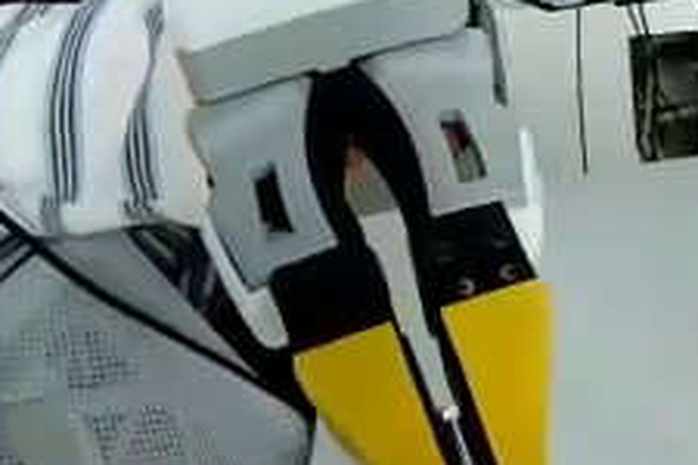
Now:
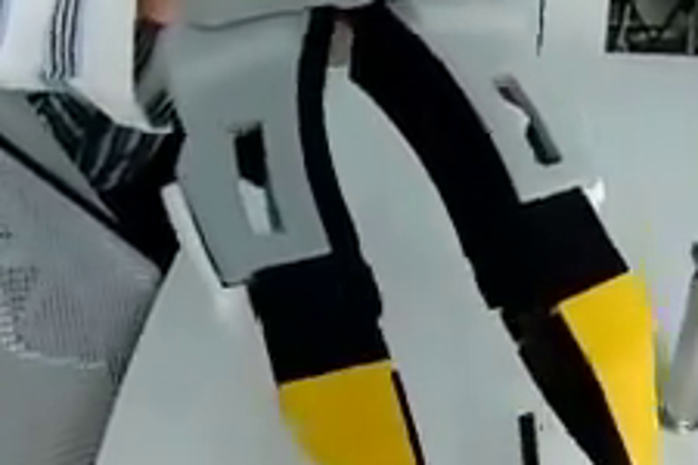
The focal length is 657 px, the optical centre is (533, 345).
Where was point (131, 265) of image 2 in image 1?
[281, 417]
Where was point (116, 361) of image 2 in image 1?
out of view
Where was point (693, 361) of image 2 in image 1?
out of view
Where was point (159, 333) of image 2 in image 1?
out of view
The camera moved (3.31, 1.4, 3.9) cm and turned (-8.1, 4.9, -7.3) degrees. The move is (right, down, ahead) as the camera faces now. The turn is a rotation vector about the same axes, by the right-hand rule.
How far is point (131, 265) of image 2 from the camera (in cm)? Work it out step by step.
Same point in image 1: (281, 417)
Lens distortion: too large to triangulate
Depth: about 27.6 cm
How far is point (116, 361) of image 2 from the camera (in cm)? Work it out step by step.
Same point in image 1: out of view, so can't triangulate
Depth: about 25.6 cm
